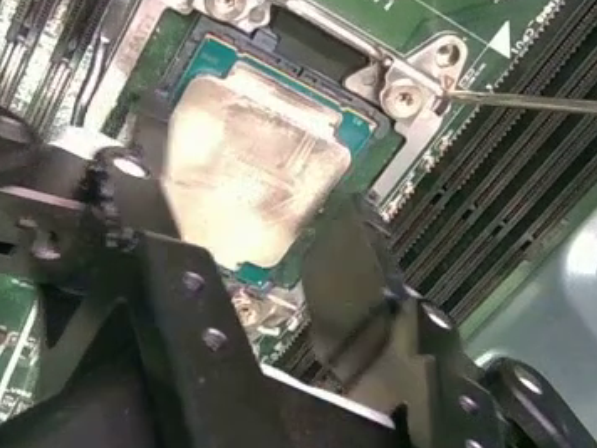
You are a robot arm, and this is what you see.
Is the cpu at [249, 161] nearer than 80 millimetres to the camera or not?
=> Nope.
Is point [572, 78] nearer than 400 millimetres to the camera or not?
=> Yep.
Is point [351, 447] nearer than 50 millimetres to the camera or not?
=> Nope.
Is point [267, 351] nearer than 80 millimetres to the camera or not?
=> Nope.
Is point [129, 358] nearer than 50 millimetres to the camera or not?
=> Nope.
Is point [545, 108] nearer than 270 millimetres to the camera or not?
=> Yep.
